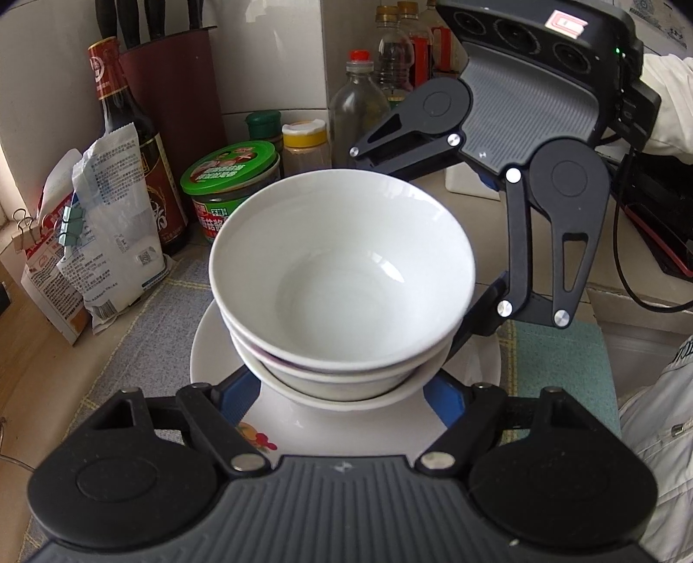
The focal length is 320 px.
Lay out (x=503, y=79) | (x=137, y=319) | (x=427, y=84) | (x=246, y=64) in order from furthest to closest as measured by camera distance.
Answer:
1. (x=246, y=64)
2. (x=137, y=319)
3. (x=427, y=84)
4. (x=503, y=79)

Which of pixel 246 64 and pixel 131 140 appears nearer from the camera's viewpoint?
pixel 131 140

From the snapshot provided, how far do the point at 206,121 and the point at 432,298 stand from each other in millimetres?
332

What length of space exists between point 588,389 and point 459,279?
0.561 ft

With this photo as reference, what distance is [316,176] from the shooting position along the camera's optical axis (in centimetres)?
15.2

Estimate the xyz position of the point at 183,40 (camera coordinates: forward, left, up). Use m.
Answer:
(0.230, 0.167, 0.261)

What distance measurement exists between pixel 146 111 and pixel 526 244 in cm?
33.5

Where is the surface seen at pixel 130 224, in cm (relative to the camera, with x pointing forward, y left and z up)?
(23.7, 18.9, 5.8)

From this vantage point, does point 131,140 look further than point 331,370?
Yes

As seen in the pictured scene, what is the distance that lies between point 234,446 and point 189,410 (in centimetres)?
2.2

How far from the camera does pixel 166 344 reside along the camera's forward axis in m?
0.231

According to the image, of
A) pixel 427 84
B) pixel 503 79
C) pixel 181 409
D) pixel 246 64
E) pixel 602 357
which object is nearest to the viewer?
pixel 181 409

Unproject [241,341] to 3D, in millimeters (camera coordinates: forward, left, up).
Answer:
(104, 34, -17)

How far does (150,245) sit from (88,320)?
0.103 m

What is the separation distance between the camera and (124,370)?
0.700 feet

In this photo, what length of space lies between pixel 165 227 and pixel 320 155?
0.178 metres

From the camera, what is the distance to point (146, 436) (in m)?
0.061

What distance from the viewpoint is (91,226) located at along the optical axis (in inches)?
8.25

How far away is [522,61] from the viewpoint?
10.3 cm

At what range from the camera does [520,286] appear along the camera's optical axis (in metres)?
0.126

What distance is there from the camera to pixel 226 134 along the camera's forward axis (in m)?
0.369

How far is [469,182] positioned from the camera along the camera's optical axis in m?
0.359

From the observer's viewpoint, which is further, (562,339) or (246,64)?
(246,64)
